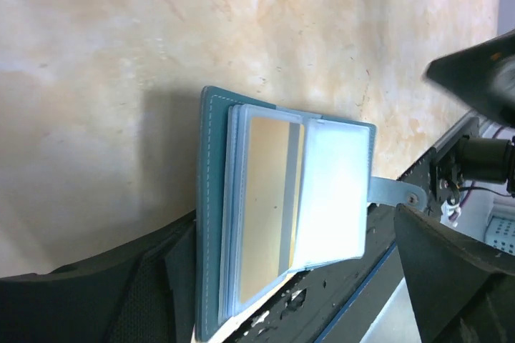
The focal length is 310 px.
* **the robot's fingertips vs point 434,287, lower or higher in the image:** Higher.
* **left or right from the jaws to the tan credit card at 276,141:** Left.
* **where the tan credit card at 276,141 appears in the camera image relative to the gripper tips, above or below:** Above.
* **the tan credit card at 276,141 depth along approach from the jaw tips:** 3 centimeters.
